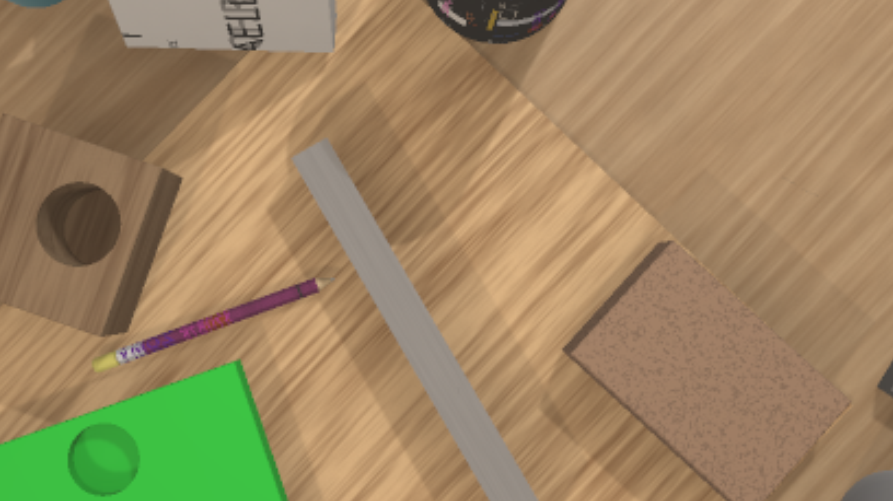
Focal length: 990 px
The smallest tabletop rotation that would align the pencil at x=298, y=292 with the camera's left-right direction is 20 degrees.
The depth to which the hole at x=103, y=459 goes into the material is 8 mm.
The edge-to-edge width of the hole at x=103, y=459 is 33 mm.
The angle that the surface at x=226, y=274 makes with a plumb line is 90 degrees.
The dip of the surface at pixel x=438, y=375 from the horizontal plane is 0 degrees.
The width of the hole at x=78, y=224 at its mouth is 37 mm.
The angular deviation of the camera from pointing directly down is 3 degrees.
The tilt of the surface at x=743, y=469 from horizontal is 0 degrees.
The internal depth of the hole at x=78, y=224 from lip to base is 36 mm.
